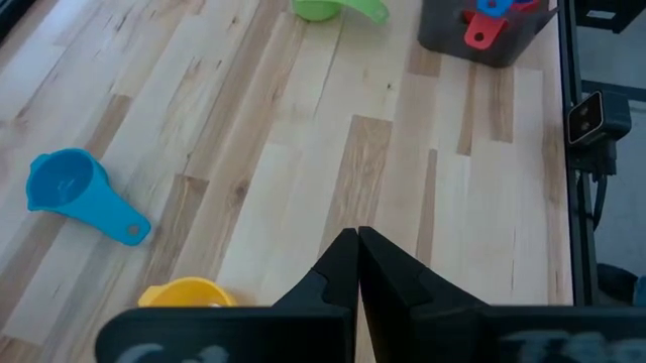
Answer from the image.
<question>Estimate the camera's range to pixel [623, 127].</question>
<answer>0.296 m</answer>
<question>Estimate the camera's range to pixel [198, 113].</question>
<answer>0.385 m</answer>
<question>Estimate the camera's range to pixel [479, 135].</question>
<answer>0.359 m</answer>
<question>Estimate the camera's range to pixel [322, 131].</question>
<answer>0.369 m</answer>
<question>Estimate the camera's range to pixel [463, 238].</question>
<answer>0.315 m</answer>
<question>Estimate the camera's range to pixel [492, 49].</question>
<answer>0.376 m</answer>
